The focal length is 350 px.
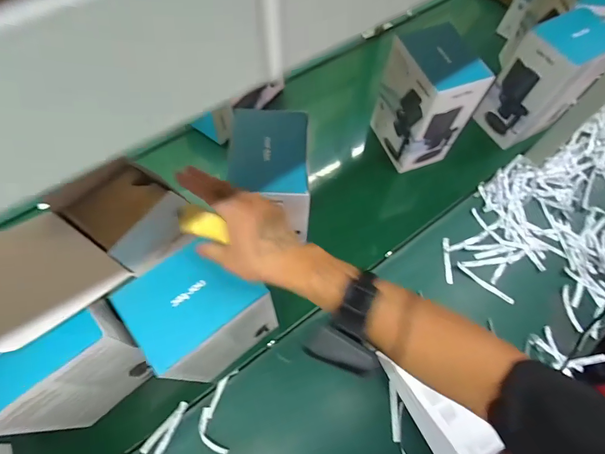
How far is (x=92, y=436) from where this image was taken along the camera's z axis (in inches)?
24.75

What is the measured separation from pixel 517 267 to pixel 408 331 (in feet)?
1.59

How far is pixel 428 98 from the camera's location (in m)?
0.58

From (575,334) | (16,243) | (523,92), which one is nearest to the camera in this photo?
(16,243)

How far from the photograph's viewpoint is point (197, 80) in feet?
0.31

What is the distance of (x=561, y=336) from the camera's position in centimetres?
61.5

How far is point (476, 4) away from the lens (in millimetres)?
1035

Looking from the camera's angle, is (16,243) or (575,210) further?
(575,210)

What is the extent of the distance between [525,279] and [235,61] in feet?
2.41

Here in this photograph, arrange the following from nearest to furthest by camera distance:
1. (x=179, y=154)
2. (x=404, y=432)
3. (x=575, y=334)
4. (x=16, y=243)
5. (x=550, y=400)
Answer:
(x=550, y=400) < (x=16, y=243) < (x=404, y=432) < (x=575, y=334) < (x=179, y=154)

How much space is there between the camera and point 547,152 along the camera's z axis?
0.75 m

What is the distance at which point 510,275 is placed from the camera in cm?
65.8

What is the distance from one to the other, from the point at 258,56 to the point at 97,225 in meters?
0.46

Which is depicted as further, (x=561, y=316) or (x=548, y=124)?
(x=548, y=124)

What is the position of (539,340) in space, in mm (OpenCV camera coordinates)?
(426, 204, 614)

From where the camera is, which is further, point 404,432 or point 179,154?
point 179,154

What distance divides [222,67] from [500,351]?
322mm

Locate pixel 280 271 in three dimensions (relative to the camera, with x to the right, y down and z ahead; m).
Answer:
(-0.020, 0.042, 0.328)

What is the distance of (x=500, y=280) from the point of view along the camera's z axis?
0.66 m

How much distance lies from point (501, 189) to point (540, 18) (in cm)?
37.3

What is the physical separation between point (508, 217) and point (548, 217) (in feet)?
0.28

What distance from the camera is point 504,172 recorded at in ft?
2.44

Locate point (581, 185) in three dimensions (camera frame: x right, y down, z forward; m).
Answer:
(0.608, -0.090, 0.745)
